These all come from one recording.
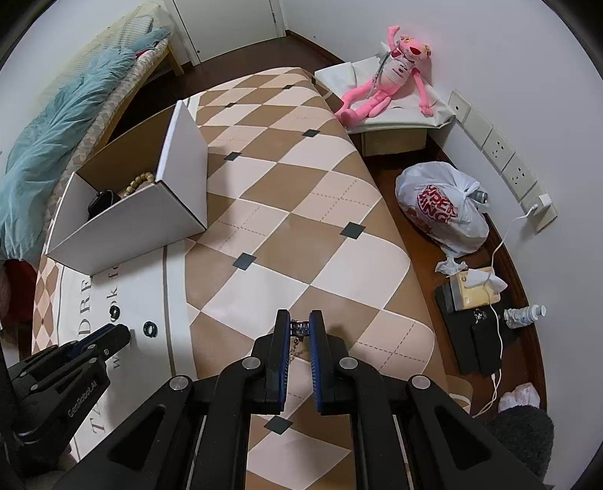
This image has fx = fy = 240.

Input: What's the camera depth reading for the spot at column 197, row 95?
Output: roughly 31.9 centimeters
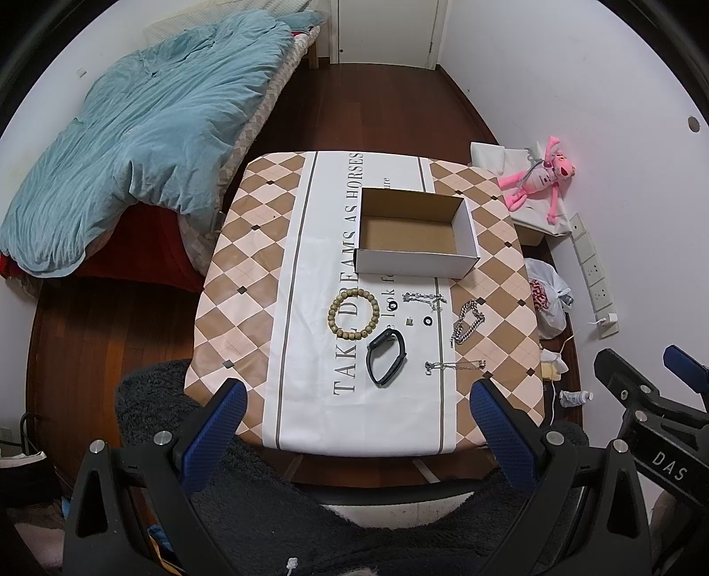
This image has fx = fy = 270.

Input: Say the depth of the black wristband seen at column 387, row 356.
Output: roughly 37.6 centimeters
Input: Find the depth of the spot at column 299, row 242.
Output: roughly 44.2 centimeters
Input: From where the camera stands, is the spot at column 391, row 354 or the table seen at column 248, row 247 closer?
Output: the spot at column 391, row 354
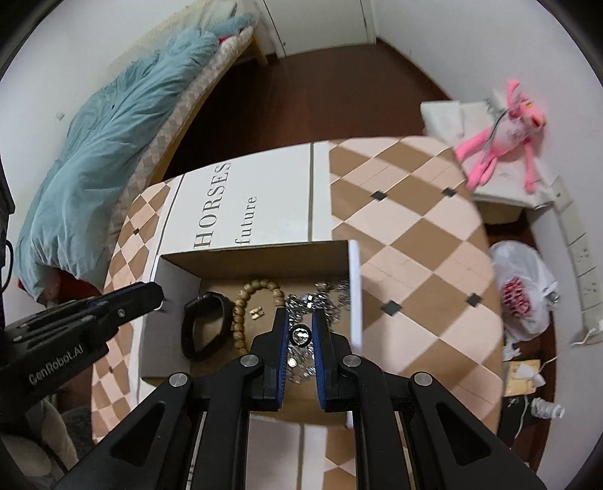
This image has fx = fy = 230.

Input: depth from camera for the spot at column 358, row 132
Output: roughly 89.8 centimeters
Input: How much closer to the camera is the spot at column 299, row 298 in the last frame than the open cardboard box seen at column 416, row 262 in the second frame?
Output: 17.0 centimeters
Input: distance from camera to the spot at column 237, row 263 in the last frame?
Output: roughly 19.8 centimeters
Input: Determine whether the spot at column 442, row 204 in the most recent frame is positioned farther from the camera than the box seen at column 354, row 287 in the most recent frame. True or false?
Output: true
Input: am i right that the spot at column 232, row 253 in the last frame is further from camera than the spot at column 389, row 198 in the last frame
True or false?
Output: false
